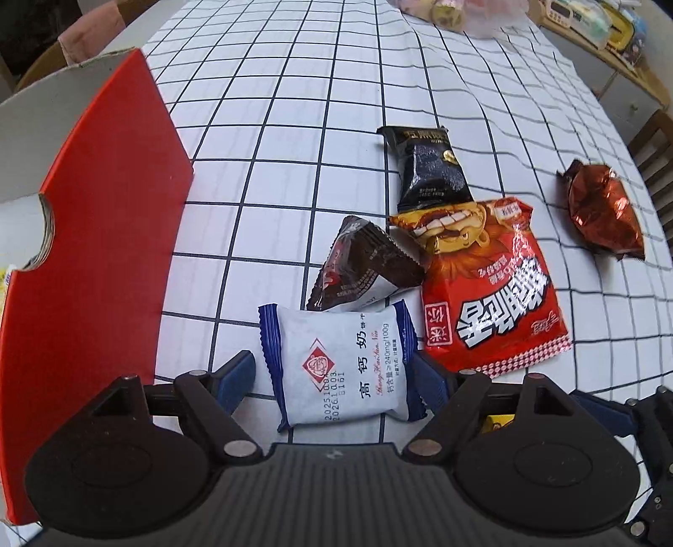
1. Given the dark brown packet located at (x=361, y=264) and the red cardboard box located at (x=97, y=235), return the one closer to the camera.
The red cardboard box.
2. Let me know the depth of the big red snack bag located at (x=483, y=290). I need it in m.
Roughly 0.153 m.
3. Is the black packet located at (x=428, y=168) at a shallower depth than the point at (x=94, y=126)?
No.
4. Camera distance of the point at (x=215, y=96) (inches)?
Roughly 9.2 in.
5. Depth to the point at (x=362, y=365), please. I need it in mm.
Roughly 147 mm.
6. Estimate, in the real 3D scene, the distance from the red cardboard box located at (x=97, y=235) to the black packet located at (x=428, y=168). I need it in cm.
Roughly 18.1 cm.
